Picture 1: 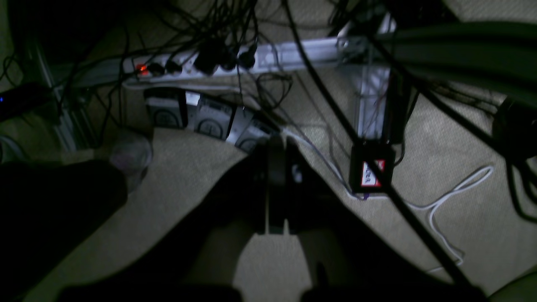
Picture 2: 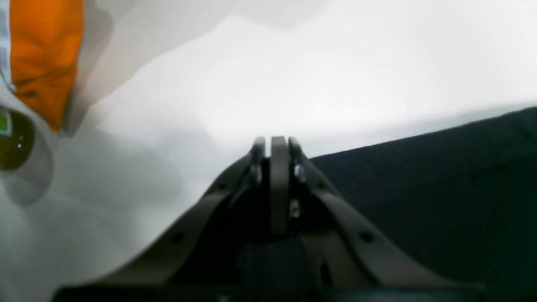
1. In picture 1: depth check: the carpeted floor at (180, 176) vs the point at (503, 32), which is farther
the carpeted floor at (180, 176)
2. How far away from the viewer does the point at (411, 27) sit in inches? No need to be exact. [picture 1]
12 in
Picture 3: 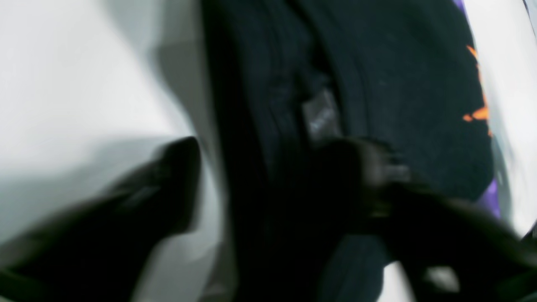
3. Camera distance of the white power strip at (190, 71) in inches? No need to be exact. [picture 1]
19 in
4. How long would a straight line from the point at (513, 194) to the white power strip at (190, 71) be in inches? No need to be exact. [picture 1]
38 in
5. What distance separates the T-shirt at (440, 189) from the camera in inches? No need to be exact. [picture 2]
7 in
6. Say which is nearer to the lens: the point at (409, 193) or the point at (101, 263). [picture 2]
the point at (409, 193)
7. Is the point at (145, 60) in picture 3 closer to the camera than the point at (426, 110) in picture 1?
yep
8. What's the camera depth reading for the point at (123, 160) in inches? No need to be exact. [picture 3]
4 in
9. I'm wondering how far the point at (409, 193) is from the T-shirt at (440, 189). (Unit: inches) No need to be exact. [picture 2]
1 in
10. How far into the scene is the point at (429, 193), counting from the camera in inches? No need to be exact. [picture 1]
27 in
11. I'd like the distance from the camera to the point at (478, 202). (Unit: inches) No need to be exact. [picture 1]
27 in
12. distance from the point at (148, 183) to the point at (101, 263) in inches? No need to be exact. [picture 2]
3 in
